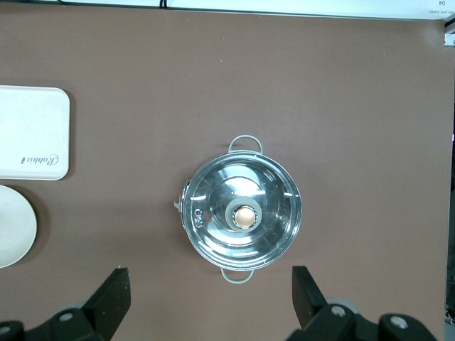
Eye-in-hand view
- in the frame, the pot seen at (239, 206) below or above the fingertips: above
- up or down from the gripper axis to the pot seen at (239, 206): down
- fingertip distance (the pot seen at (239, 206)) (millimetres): 350
